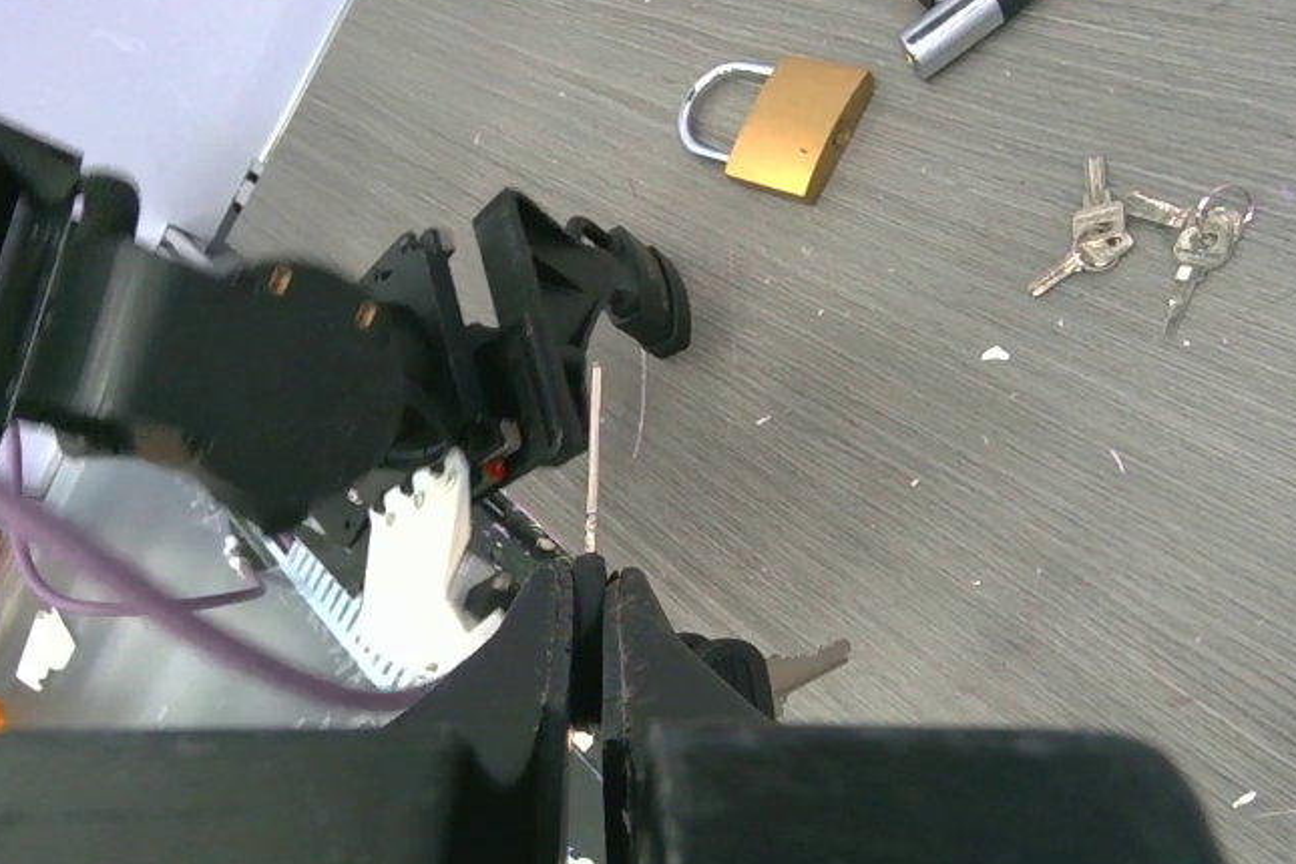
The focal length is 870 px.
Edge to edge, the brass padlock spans 6.5 cm.
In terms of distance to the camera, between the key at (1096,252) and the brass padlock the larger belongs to the brass padlock.
